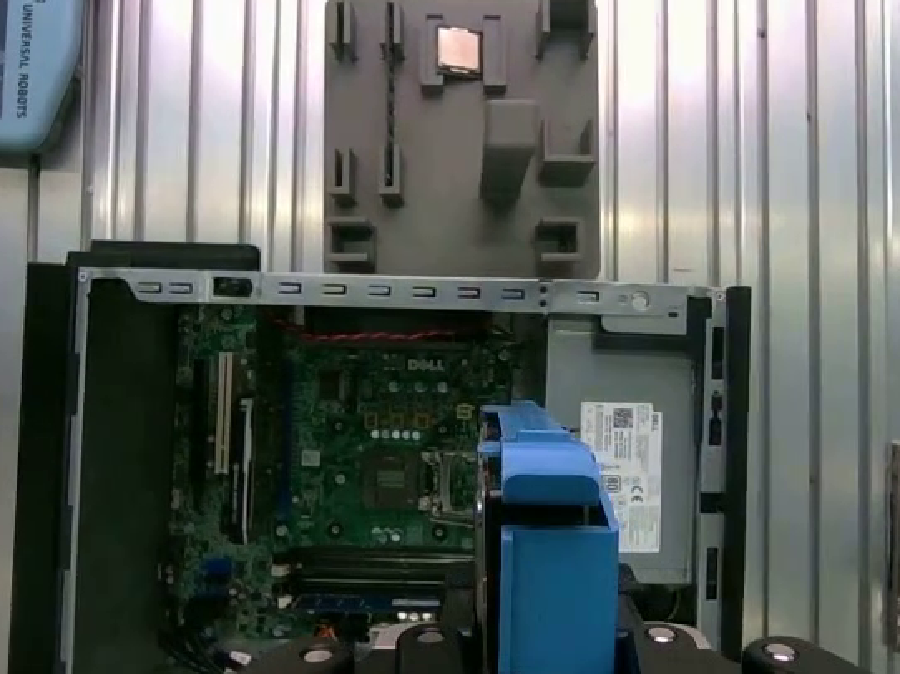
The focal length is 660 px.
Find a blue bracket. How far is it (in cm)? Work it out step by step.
Position in the image: (558, 551)
Edge pixels: (500, 545), (616, 535)
Apparent size = sqrt((616 - 500)**2 + (545 - 535)**2) = 116 px
True size ~ 2.0 cm
Depth = focal length * true size / apparent size = 660 * 2.0 / 116 = 11.4 cm
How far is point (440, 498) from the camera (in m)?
0.474
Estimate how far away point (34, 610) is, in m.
0.315
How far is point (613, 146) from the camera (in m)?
0.514
